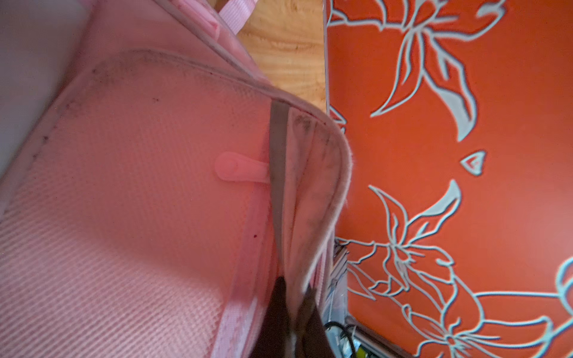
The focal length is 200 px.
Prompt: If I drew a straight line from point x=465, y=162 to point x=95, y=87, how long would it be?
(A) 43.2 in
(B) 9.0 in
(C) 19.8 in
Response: C

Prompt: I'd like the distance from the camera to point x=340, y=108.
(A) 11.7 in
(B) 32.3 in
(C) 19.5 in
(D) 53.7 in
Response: C

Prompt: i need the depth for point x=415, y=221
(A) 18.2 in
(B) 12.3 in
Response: A

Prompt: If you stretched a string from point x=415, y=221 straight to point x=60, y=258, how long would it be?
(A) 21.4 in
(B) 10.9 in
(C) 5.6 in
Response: A

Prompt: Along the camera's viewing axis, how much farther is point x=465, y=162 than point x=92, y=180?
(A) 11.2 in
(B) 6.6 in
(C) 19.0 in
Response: A

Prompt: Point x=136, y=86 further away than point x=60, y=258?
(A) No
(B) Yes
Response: B

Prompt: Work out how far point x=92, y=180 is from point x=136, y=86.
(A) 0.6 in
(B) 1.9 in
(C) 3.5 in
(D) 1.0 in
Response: B

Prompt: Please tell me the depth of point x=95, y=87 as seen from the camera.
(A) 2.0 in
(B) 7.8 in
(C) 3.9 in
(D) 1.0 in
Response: C

